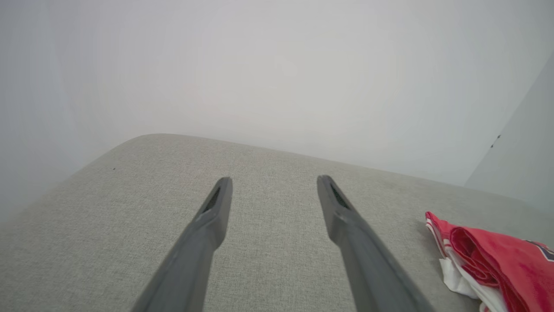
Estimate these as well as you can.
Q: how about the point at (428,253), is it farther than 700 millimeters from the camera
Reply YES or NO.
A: NO
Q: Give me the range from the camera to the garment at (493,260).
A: Approx. 222 millimeters
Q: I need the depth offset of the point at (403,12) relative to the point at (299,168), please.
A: Approx. 87 millimeters
